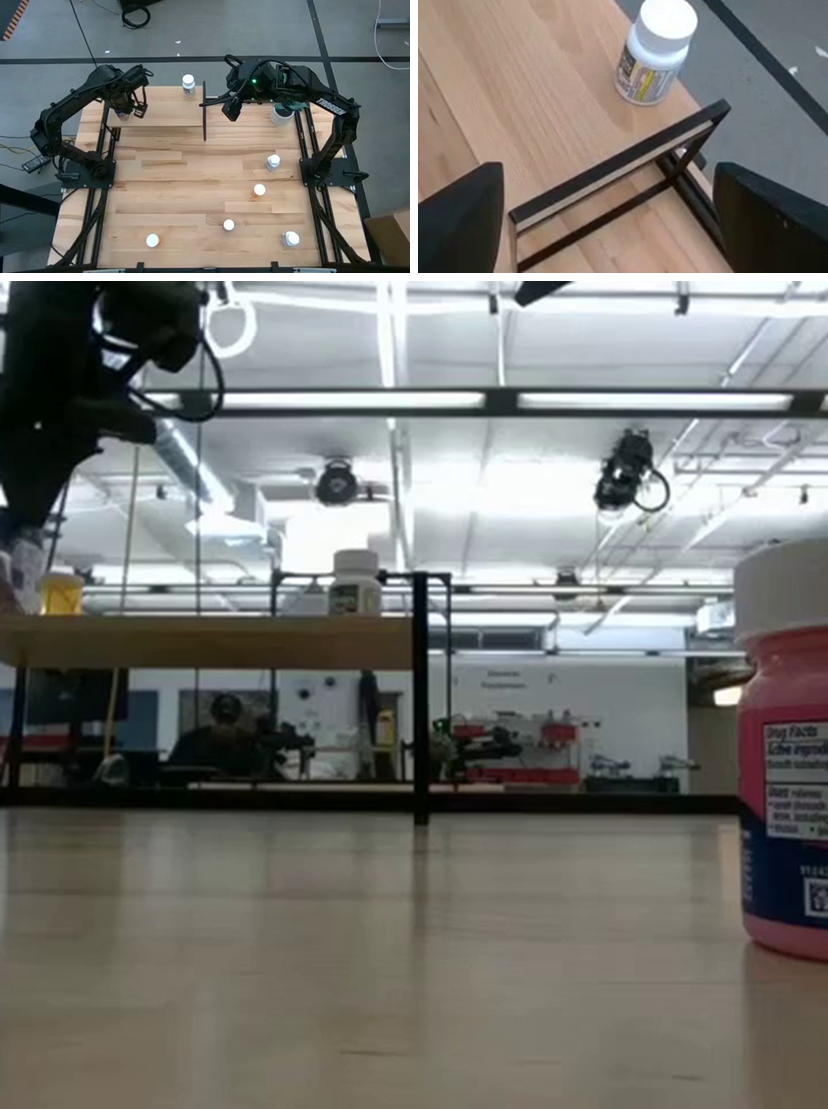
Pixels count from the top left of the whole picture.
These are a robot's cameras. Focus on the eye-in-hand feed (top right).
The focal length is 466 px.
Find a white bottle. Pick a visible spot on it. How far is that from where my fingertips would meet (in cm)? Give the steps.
Where the fingertips would meet: pixel (615, 179), depth: about 10.9 cm
White bottle: pixel (656, 52), depth: about 35.5 cm
Ahead = object depth - fingertip depth = 35.5 - 10.9 = 24.6 cm
Right of the fingertips: about 5.4 cm
Down from the fingertips: about -5.5 cm
Distance = sqrt(ahead^2 + right^2 + down^2) = sqrt(24.6^2 + 5.4^2 + (-5.5)^2) = 25.8 cm
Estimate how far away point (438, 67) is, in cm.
41.4
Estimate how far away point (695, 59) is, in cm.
172.4
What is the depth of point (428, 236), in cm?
6.9
